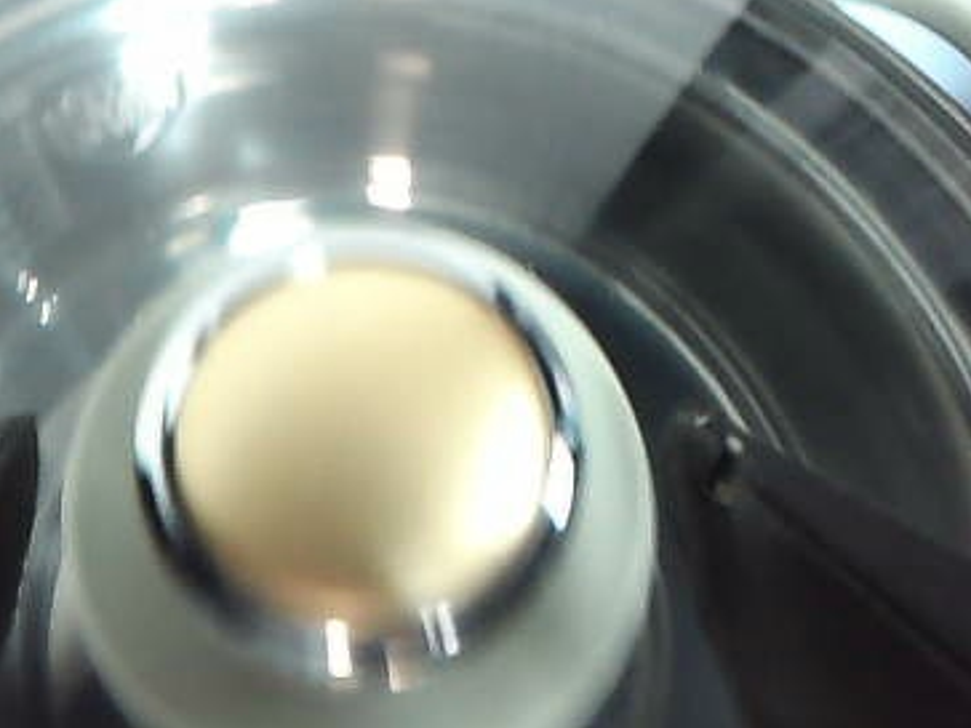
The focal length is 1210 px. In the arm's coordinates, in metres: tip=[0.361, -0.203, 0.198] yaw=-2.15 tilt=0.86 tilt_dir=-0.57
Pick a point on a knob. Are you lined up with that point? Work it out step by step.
Knob: at (364, 486)
Spot straight below the gripper: (355, 448)
Error right in the image ≈ 0.001 m
Error up in the image ≈ -0.005 m
Image right, in the arm's axes = (cos(yaw), sin(yaw)) = (cos(-2.15), sin(-2.15)) = (-0.547, -0.837)
Image up, in the arm's axes = (-sin(yaw), cos(yaw)) = (0.837, -0.547)
Move = error right * image right + error up * image up = 0.001 * (-0.547, -0.837) + (-0.005) * (0.837, -0.547) = (-0.005, 0.002) m
Target = tip + move = (0.361, -0.203) + (-0.005, 0.002) = (0.356, -0.201) m
Distance to move = sqrt((-0.005)^2 + 0.002^2) = 0.005 m
Lined up (within 0.02 m)? 0.005 < 0.02, so yes
